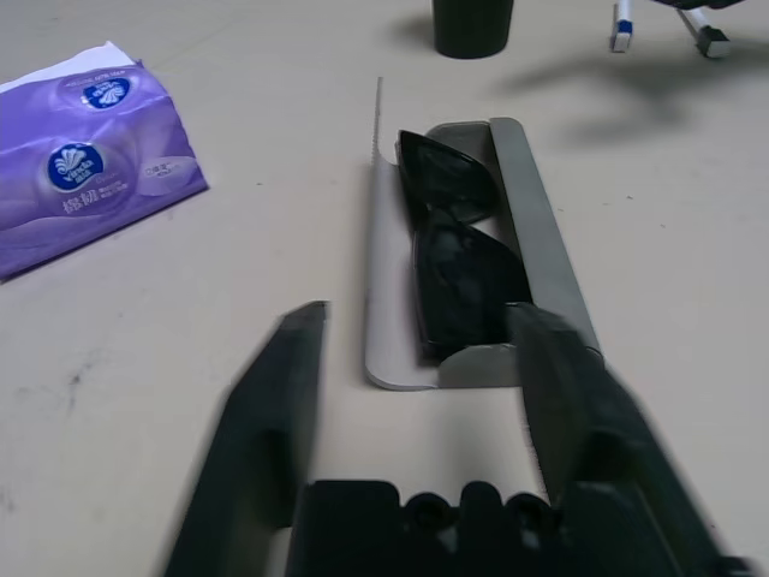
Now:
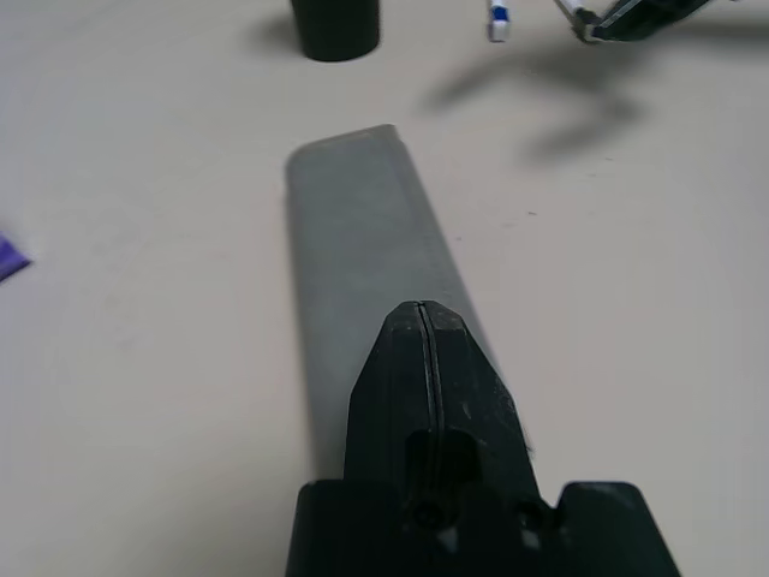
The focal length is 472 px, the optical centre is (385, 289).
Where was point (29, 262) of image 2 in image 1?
[208, 187]
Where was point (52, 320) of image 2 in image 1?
[221, 230]
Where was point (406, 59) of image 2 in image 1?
[528, 61]
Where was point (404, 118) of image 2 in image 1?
[519, 110]
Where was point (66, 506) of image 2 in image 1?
[228, 353]
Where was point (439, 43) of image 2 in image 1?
[560, 50]
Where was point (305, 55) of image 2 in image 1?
[437, 51]
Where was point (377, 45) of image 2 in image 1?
[504, 47]
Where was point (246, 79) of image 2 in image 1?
[384, 67]
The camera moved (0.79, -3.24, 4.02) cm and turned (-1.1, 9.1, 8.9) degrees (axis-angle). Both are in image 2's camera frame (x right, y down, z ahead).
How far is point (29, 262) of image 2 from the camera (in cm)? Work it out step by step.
Match in image 1: (208, 187)
Lens distortion: small
Without the rotation = (208, 187) rotated by (1.1, -9.1, -8.9) degrees = (99, 206)
Parallax in x = 99 - 29 = 70 px
Pixels from centre = 99 - 385 = -286 px
Depth = (focal length · move right - pixels from centre · move ahead) / parallax = (472 · 0.79 - (-286) · 4.02) / 70 = (372.88 - (-1149.72)) / 70 = 1522.6 / 70 = 21.8 cm
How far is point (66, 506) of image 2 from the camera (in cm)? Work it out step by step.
Match in image 1: (228, 353)
Lens distortion: small
Without the rotation = (228, 353) rotated by (1.1, -9.1, -8.9) degrees = (153, 379)
Parallax in y = 379 - 506 = -127 px
Pixels from centre = 379 - 289 = 90 px
Depth = (focal length · move down - pixels from centre · move ahead) / parallax = (472 · (-3.24) - 90 · 4.02) / (-127) = (-1529.28 - 361.8) / (-127) = -1891.08 / (-127) = 14.9 cm
